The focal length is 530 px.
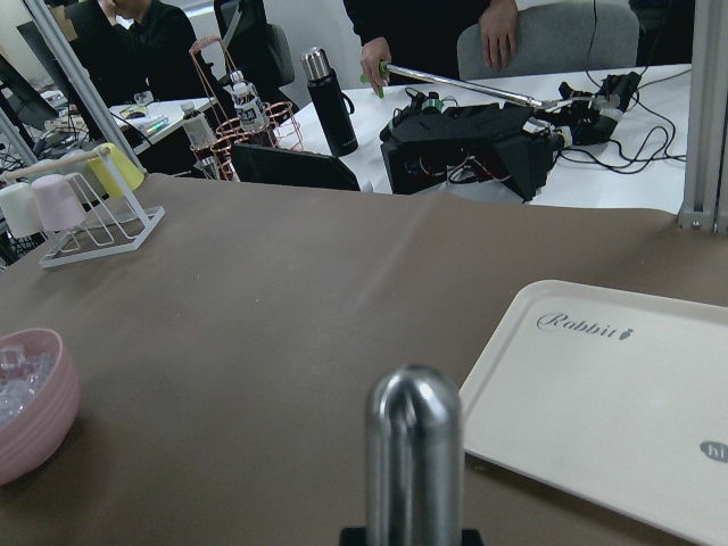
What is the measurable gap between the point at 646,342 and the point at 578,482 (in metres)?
0.157

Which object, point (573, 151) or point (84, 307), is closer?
point (84, 307)

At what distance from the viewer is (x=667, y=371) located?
1.485 ft

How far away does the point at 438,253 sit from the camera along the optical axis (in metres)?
0.684

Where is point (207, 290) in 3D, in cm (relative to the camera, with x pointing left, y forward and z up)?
(23.6, 78.5, -2.9)

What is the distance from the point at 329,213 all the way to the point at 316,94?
0.501m

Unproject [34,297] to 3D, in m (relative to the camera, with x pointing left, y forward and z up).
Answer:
(0.594, 0.942, -0.047)

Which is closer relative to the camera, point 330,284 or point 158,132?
point 330,284

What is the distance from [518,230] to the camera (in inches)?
26.45

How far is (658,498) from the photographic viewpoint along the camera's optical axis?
1.232ft

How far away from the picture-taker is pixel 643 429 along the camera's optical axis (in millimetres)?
419

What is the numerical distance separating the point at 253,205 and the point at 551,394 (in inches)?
26.11

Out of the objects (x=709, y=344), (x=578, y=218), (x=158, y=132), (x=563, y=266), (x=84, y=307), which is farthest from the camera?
(x=158, y=132)

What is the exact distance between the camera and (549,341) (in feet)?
1.693

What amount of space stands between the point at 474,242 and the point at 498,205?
0.086m

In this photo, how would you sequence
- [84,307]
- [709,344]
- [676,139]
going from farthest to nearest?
1. [676,139]
2. [84,307]
3. [709,344]

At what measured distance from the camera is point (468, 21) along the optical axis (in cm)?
147.3

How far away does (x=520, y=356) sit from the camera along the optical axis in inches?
20.16

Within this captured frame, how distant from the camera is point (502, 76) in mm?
1439

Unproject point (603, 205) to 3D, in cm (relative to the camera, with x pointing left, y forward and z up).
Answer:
(-38.3, 84.7, 10.6)

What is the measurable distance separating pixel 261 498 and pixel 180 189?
0.828 meters

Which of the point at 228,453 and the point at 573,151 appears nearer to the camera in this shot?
the point at 228,453

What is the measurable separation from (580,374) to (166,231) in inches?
31.08
